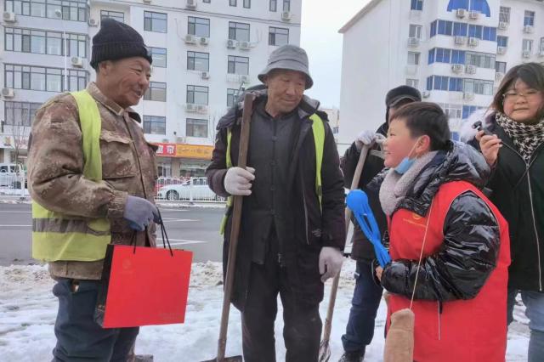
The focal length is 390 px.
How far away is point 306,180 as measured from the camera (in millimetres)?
2232

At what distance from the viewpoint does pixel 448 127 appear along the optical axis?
1.72 metres

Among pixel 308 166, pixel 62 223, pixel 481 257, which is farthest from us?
pixel 308 166

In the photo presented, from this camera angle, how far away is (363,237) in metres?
2.90

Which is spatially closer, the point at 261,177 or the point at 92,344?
the point at 92,344

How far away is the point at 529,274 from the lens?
77.2 inches

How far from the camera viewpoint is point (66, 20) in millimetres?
28297

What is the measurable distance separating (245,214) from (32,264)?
5.19 m

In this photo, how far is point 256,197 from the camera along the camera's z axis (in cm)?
229

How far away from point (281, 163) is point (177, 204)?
15.7m

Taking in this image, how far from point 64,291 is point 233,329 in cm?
187

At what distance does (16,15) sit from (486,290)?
34848 mm

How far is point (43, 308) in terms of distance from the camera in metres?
3.80

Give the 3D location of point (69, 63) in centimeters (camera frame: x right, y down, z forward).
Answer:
(-1491, -866, 2834)

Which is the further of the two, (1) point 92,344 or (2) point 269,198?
(2) point 269,198

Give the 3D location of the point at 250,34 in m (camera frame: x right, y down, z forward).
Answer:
(-1.76, -11.88, 31.22)

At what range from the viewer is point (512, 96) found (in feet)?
6.65

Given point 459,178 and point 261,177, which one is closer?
point 459,178

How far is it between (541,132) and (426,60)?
3435 centimetres

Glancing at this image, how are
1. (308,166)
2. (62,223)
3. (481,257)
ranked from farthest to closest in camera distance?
(308,166) > (62,223) > (481,257)

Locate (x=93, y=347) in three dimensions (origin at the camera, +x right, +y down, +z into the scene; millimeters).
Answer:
(-831, 776, 1791)

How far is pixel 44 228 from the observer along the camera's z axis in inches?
69.6

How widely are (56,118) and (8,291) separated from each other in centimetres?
368
